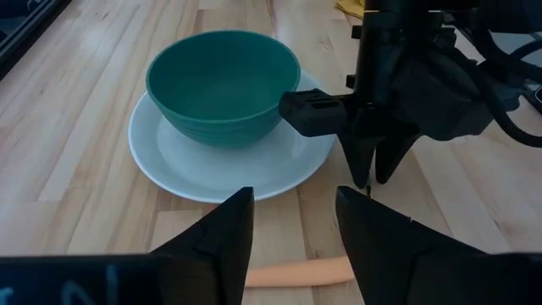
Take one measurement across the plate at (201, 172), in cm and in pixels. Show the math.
Real span ≈ 18.8 cm
Edges: (127, 137), (311, 175)
Span in pixels = √((311 - 127)² + (175 - 137)²) = 188 px
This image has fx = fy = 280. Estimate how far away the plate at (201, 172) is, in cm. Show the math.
Depth = focal length · real span / span in pixels = 280 · 18.8 / 188 = 28.0 cm
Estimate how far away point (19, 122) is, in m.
0.32
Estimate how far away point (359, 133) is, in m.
0.22
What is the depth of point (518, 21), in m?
0.14
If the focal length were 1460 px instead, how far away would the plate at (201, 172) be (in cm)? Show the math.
Depth = focal length · real span / span in pixels = 1460 · 18.8 / 188 = 146.0 cm
